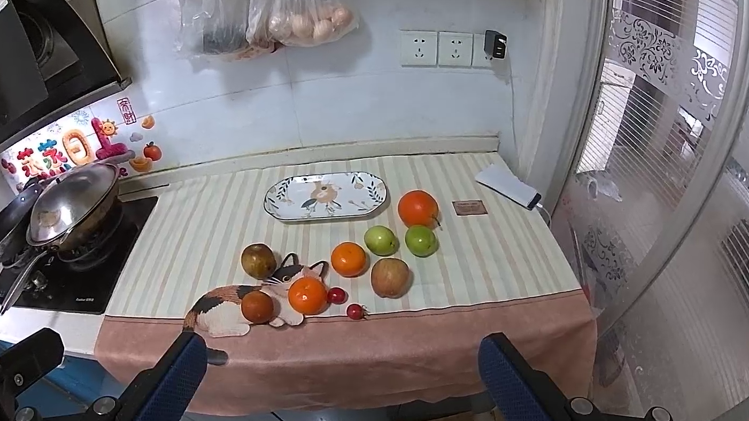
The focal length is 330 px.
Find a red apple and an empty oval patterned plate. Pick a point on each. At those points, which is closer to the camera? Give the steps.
Red apple: at (390, 277), depth ≈ 54.1 cm
Empty oval patterned plate: at (285, 209), depth ≈ 74.8 cm
Depths: 54.1 < 74.8
Closer: red apple
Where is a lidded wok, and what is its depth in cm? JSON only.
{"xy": [74, 203], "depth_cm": 59.2}
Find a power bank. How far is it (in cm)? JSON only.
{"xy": [508, 186], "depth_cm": 73.4}
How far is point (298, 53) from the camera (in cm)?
67.8
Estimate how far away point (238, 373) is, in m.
0.513
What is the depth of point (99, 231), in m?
0.665
